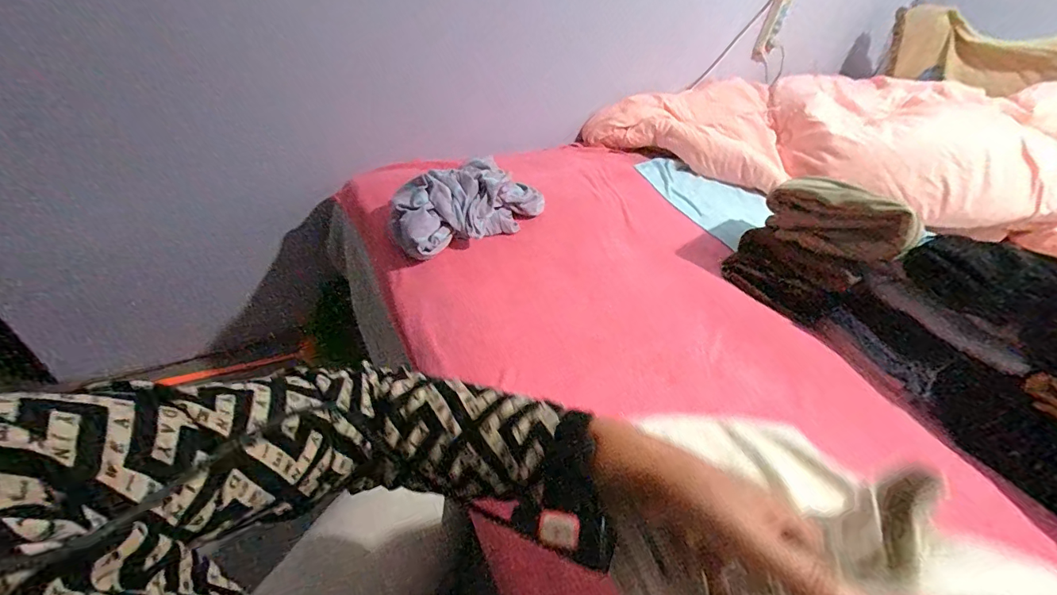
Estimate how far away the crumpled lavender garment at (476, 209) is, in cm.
85.0
